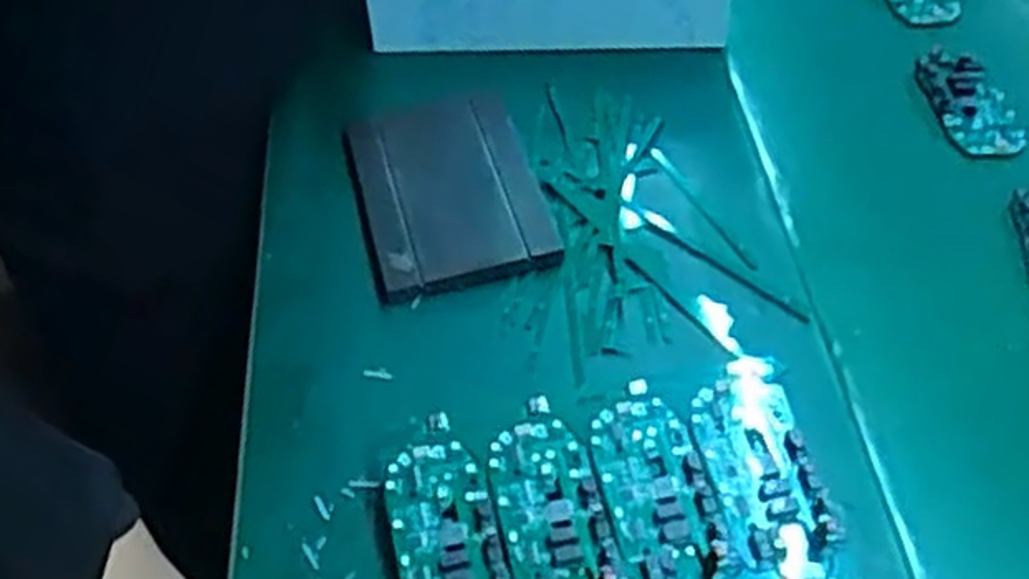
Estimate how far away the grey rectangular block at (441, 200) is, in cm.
63.7
